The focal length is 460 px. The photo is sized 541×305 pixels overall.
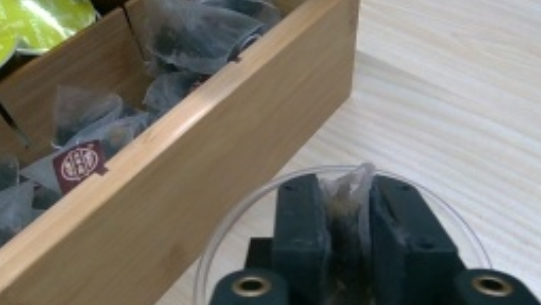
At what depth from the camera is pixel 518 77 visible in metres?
0.285

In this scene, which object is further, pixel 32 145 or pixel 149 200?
pixel 32 145

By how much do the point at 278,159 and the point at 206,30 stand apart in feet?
0.242

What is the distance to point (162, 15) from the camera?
0.699 ft

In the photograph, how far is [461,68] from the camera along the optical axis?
11.58 inches

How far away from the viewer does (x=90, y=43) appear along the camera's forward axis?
214mm

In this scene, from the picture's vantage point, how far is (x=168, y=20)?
211 mm

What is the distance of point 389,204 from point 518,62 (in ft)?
0.852

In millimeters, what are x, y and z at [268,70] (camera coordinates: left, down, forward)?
(0, -34, 194)

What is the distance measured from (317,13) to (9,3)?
0.481ft

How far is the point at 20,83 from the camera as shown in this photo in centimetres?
19.6

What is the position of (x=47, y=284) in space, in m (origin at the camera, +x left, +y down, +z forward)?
(0.069, 0.041, 0.146)

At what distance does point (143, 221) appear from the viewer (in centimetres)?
17.1

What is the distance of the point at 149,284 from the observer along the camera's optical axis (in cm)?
19.4

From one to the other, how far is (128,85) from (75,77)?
0.030m

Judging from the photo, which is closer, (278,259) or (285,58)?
(278,259)

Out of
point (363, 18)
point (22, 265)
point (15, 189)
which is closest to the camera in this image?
point (22, 265)
